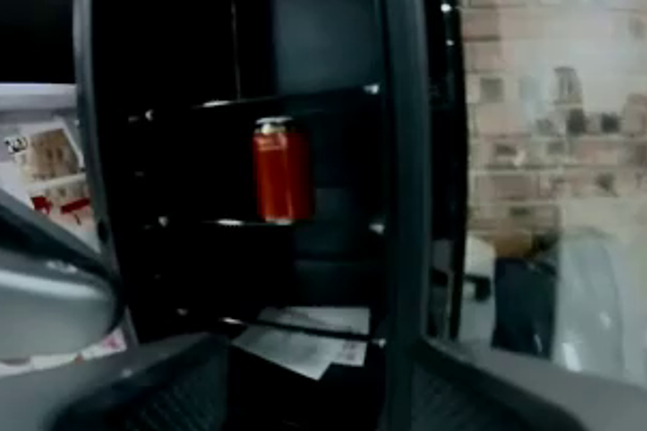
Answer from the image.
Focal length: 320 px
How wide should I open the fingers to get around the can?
Roughly 0.061 m.
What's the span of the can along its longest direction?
Roughly 0.113 m.
